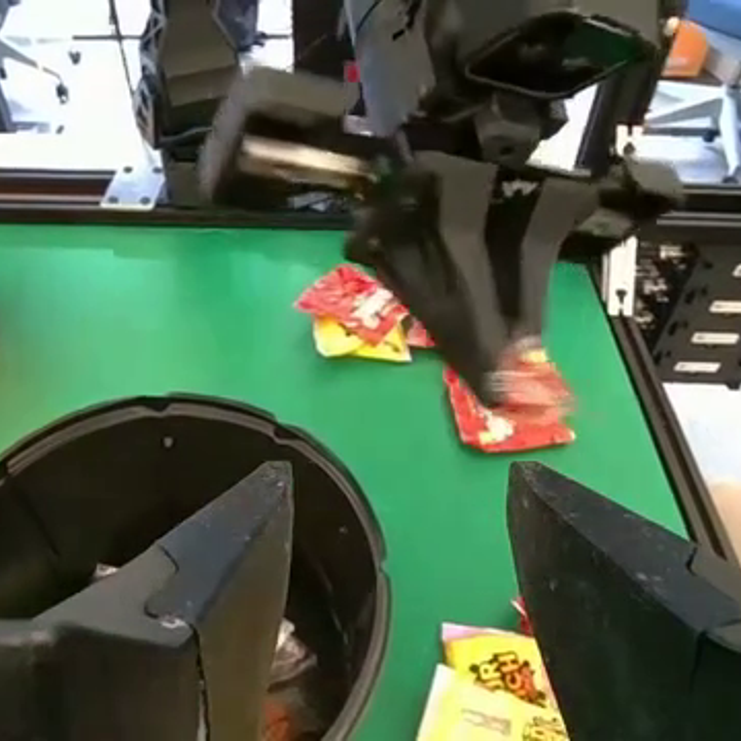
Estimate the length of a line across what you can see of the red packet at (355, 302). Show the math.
True size ≈ 7.4 cm
Edge pixels: (316, 283), (398, 323)
Size in the image = √((398 - 316)² + (323 - 283)²) = 91 px
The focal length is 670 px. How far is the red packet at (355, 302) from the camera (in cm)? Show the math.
Depth = focal length × true size / size in the image = 670 × 7.4 / 91 = 54.5 cm
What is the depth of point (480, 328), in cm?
20.8
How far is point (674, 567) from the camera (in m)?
0.066
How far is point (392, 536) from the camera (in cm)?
40.1
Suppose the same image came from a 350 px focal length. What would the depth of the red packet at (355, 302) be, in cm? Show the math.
Depth = focal length × true size / size in the image = 350 × 7.4 / 91 = 28.5 cm
